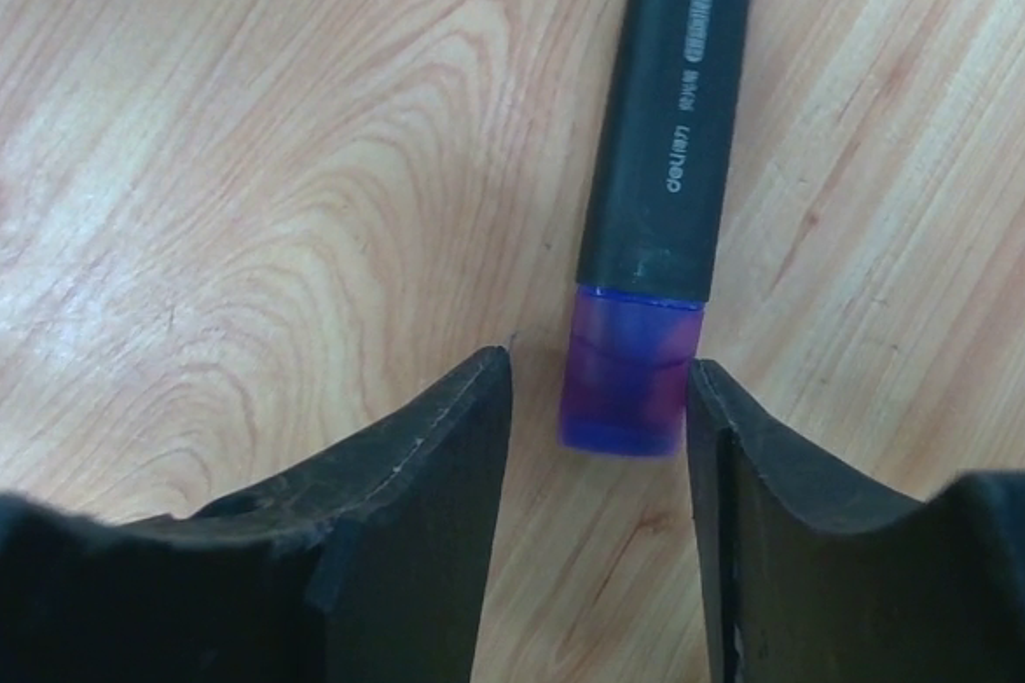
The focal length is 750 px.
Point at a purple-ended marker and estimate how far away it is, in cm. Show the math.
Position in the image: (645, 269)
Edge pixels: (595, 172), (723, 190)
Size in pixels = √((723 − 595)² + (190 − 172)²) = 129 px
Actual size ≈ 2.5 cm
Depth = focal length × actual size ÷ size in pixels = 750 × 2.5 ÷ 129 = 14.5 cm
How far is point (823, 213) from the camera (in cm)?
16.9
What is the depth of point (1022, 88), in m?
0.18
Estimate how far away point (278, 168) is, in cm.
13.5
